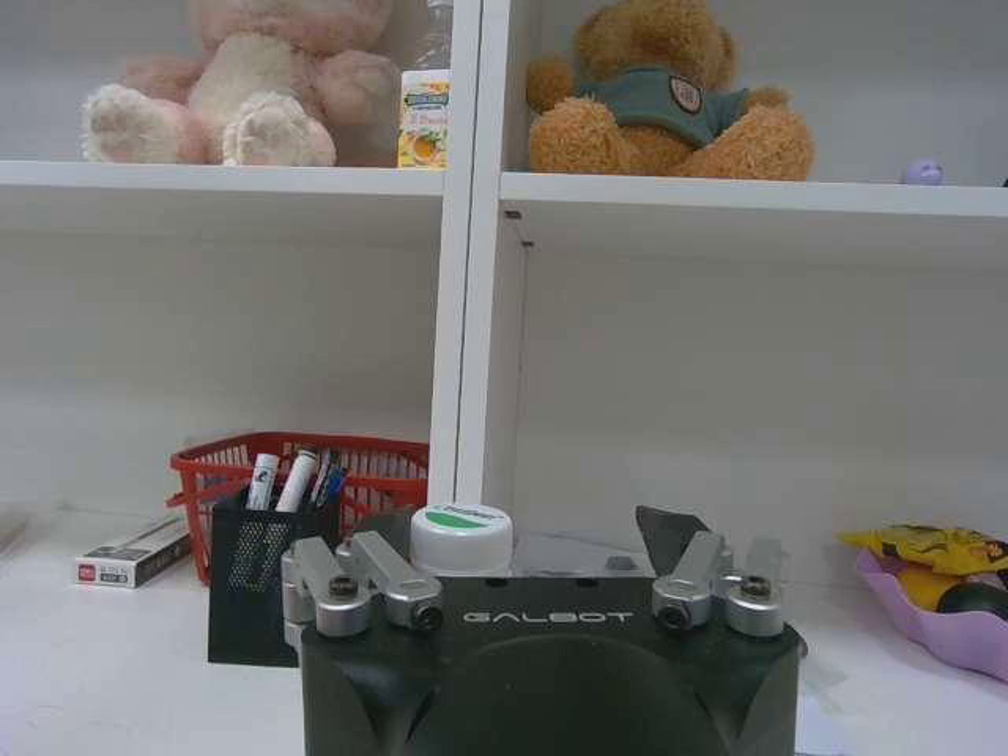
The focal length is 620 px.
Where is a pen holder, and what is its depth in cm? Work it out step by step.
Location: (254, 539)
Endpoints: (270, 665), (276, 512)
Apparent size = √((276 - 270)² + (665 - 512)²) = 153 px
True size ≈ 10.6 cm
Distance = focal length · true size / apparent size = 620 · 10.6 / 153 = 43.0 cm
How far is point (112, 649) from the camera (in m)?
0.431
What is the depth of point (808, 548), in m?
0.629
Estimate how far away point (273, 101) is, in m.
0.450
